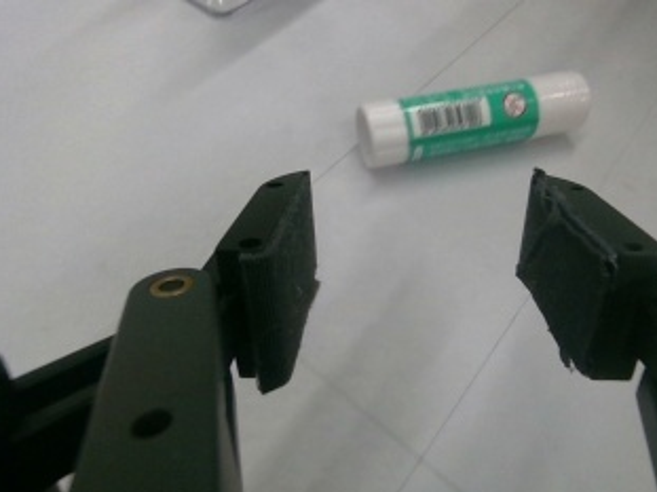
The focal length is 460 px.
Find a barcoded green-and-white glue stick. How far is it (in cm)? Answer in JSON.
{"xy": [429, 125], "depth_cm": 17.4}
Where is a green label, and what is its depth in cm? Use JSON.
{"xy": [461, 121], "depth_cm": 17.7}
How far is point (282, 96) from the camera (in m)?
0.204
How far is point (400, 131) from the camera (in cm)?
17.1
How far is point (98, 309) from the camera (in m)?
0.149
